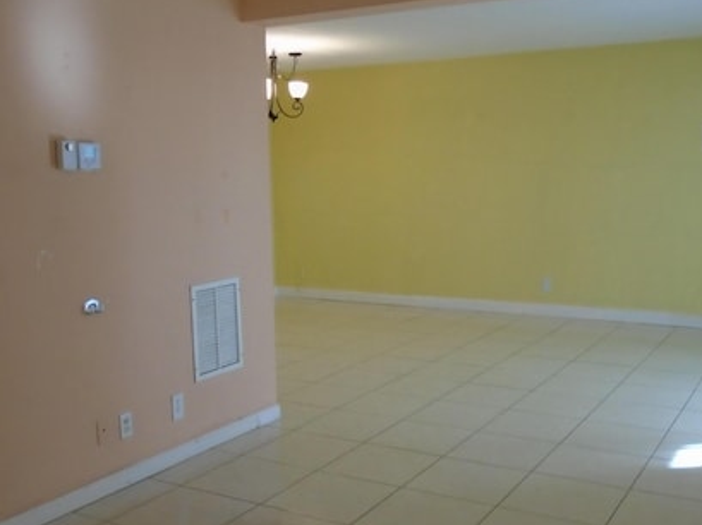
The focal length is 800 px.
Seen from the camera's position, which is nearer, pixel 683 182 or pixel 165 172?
pixel 165 172

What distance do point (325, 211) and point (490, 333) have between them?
2531mm

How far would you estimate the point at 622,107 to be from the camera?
22.2 ft

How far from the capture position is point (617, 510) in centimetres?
318

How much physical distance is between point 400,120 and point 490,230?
4.57ft

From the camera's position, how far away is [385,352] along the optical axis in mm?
5997

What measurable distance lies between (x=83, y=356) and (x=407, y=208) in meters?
4.98

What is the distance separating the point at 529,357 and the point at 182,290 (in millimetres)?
2928

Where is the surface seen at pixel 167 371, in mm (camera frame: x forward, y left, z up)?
(3688, 853, -507)

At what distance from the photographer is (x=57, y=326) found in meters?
3.14

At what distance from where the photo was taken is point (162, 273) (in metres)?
3.63

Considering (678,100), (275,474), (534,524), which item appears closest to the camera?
(534,524)

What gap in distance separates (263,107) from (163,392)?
1552mm

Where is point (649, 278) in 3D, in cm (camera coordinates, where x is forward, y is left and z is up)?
(678, -255, -14)

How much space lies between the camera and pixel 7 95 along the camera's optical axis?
2915 millimetres

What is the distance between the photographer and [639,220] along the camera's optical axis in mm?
6777

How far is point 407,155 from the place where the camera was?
779cm

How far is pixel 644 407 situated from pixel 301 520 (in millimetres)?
2345

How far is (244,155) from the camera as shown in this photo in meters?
4.10

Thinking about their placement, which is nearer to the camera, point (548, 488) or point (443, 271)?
point (548, 488)

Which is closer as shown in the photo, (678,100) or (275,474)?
(275,474)

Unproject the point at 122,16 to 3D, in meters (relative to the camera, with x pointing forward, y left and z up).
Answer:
(3.38, 0.96, 1.03)

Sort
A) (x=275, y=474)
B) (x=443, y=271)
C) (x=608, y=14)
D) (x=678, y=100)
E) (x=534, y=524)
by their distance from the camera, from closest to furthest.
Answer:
(x=534, y=524), (x=275, y=474), (x=608, y=14), (x=678, y=100), (x=443, y=271)
